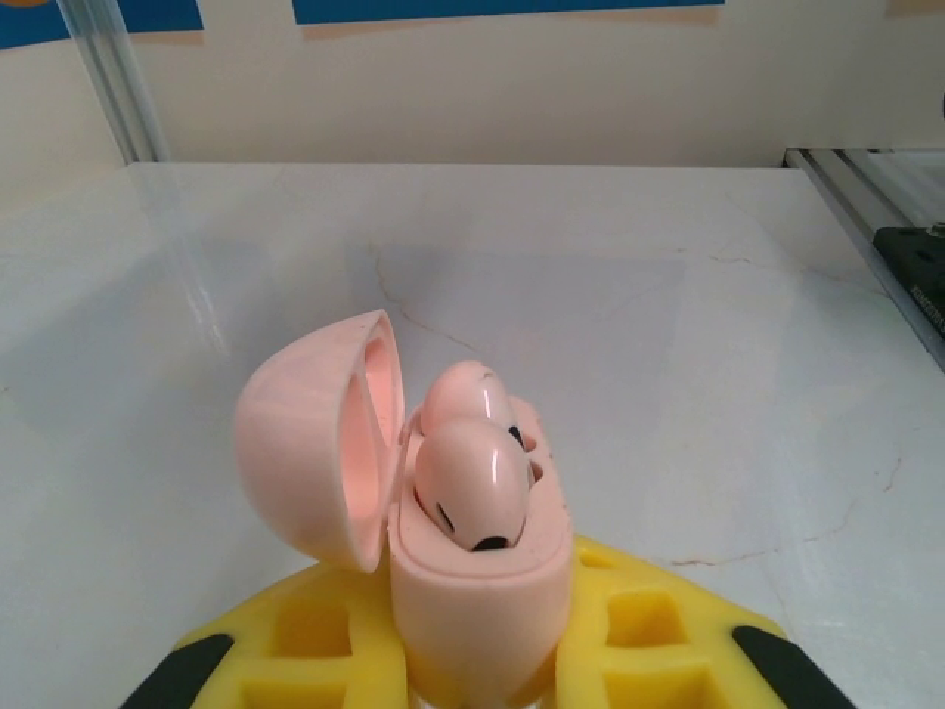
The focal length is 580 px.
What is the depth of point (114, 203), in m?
0.554
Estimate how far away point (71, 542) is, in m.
0.218
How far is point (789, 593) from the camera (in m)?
0.183
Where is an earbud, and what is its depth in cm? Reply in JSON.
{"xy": [470, 479], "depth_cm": 6.1}
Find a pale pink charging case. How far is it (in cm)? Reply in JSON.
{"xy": [327, 449], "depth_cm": 5.6}
